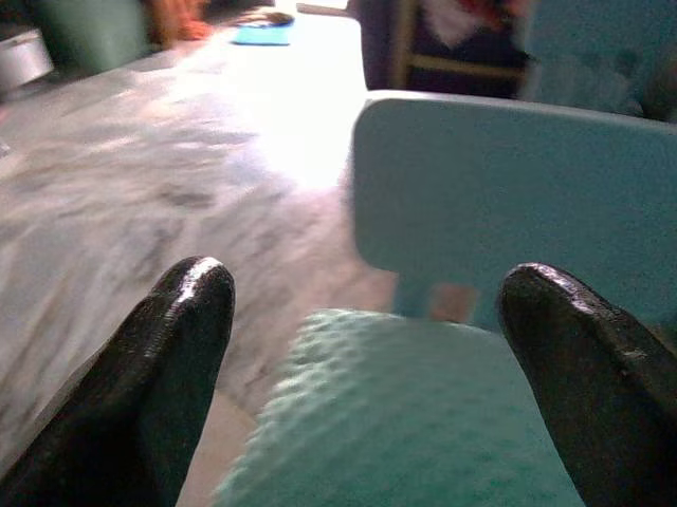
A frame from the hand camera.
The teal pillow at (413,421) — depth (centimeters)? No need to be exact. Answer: It's 36 centimeters away.
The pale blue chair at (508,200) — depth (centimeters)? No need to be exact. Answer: It's 42 centimeters away.
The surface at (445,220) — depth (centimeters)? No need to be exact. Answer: It's 45 centimeters away.
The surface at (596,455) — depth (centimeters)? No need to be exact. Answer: It's 7 centimeters away.
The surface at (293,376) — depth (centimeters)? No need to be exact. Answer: It's 43 centimeters away.
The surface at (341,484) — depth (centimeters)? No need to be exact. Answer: It's 34 centimeters away.
